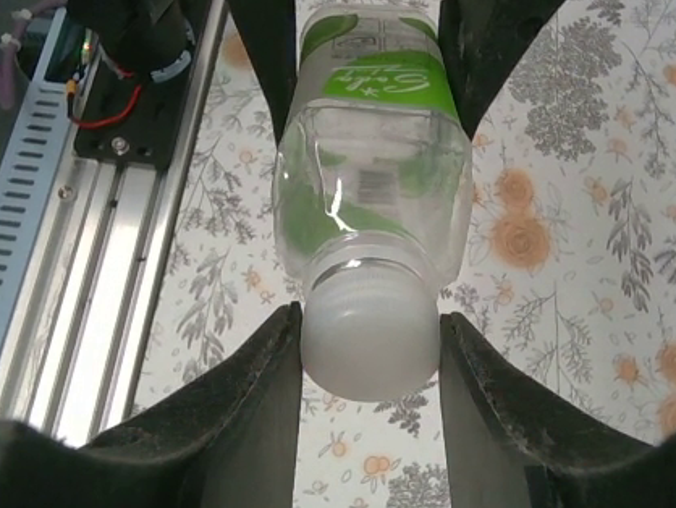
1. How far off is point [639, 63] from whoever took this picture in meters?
0.528 meters.
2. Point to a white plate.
I don't see any white plate in this image.
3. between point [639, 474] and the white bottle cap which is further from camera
The white bottle cap.
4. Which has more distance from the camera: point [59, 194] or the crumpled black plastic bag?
I can't answer that: there isn't a crumpled black plastic bag in the photo.
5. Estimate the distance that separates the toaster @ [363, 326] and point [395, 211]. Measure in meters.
I can't find the toaster in this picture.
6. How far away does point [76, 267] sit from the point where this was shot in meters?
0.459 meters.
